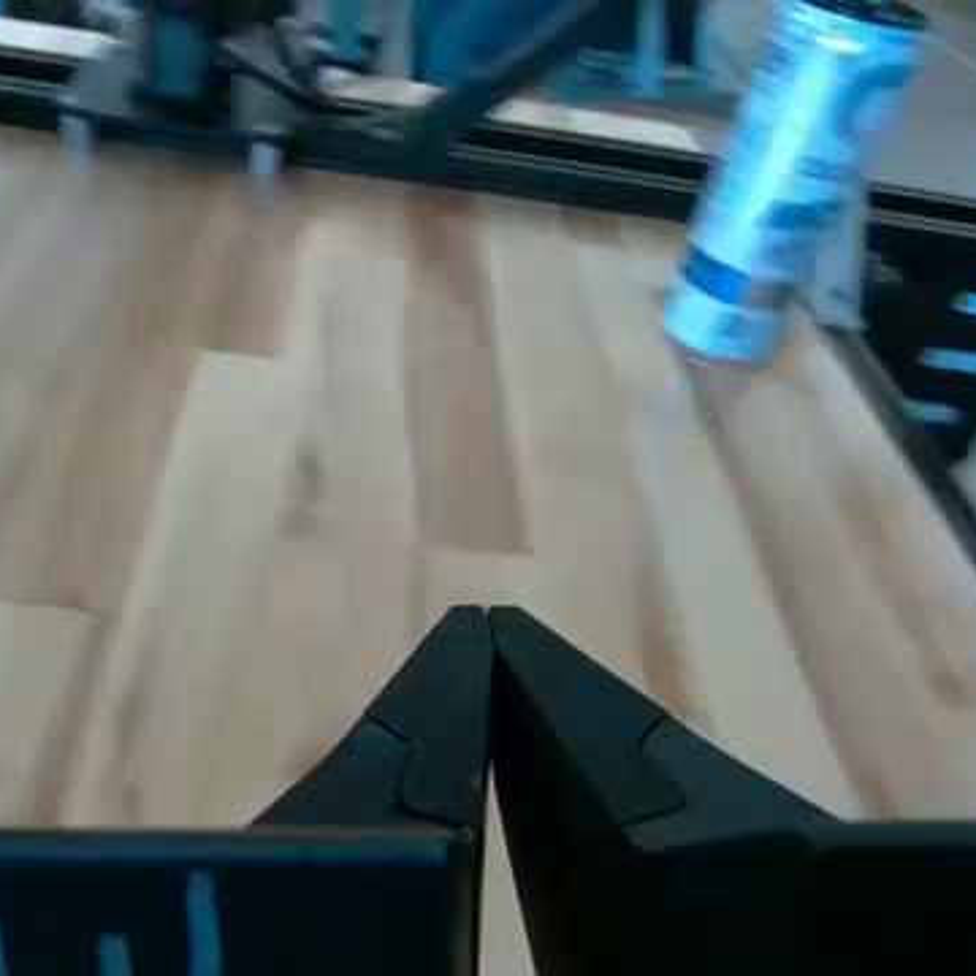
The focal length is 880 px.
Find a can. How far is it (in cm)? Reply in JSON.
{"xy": [833, 71], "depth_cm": 33.8}
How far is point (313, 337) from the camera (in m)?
0.39
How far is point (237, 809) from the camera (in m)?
0.23
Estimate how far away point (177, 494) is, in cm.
30.7
